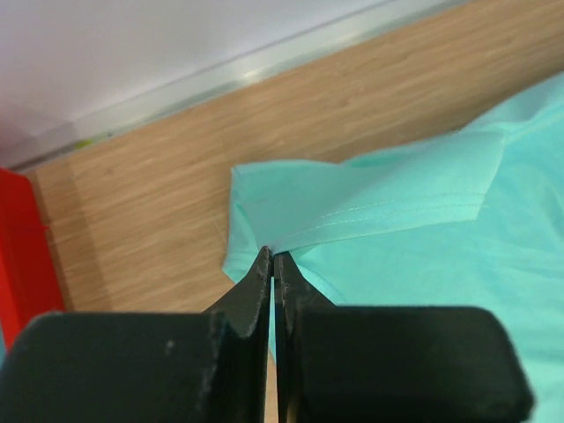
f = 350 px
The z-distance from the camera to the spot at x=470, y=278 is 10.4 inches.
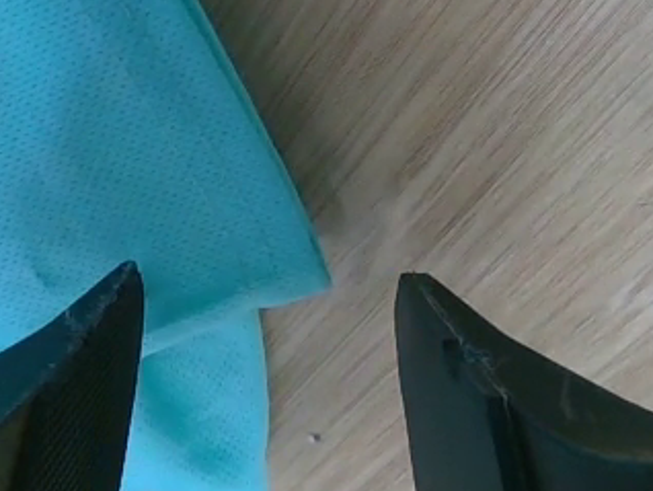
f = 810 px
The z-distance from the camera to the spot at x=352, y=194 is 6.0 inches.
